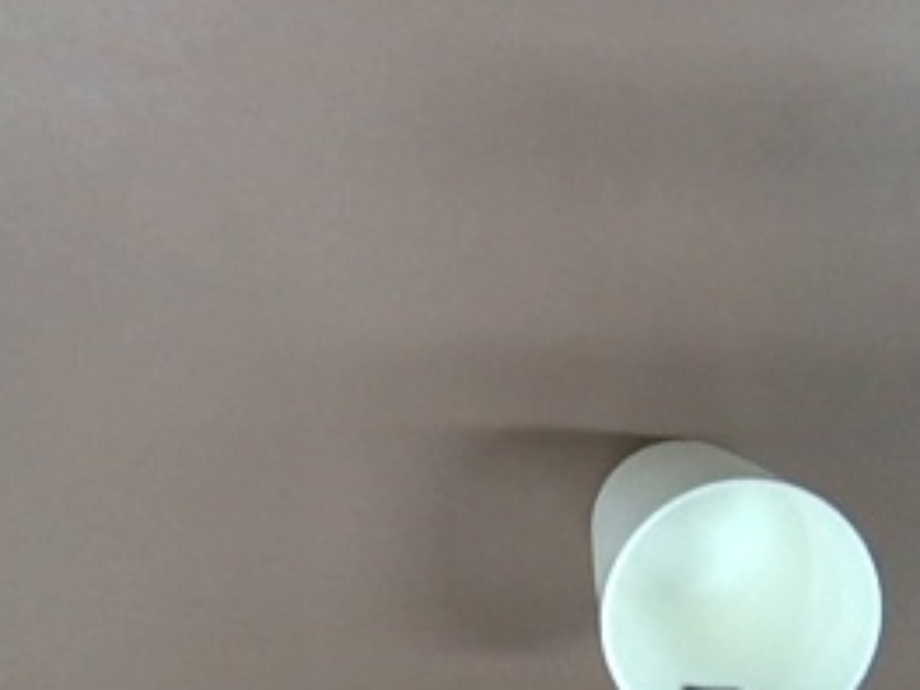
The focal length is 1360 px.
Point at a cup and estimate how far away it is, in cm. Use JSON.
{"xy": [736, 579], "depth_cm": 42.4}
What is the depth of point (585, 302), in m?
0.443
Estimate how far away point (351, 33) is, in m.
0.434
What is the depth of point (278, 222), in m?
0.442
